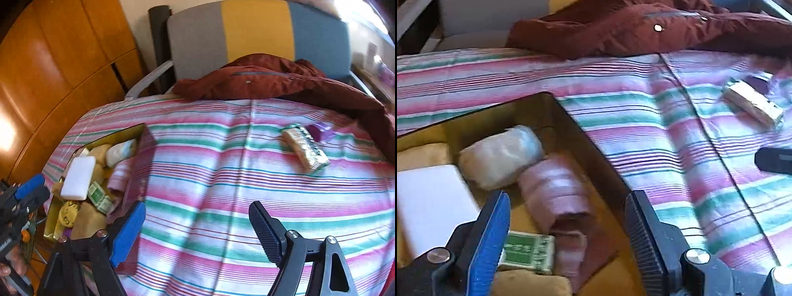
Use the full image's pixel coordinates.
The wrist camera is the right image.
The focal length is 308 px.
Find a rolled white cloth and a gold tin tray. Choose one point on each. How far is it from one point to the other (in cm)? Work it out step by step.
Rolled white cloth: at (502, 151), depth ~ 27.3 cm
Gold tin tray: at (594, 161), depth ~ 27.0 cm
Offset across the image ~ 8.4 cm
Depth offset = 27.3 - 27.0 = 0.3 cm
Total distance = sqrt(offset across the image**2 + depth offset**2) = sqrt(8.4**2 + 0.3**2) = 8.4 cm
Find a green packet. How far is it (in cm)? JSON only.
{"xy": [526, 251], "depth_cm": 21.1}
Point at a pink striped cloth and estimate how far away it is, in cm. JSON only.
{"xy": [554, 191], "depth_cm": 24.2}
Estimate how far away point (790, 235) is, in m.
0.235
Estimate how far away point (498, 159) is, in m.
0.270
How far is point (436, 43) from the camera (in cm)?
95.9
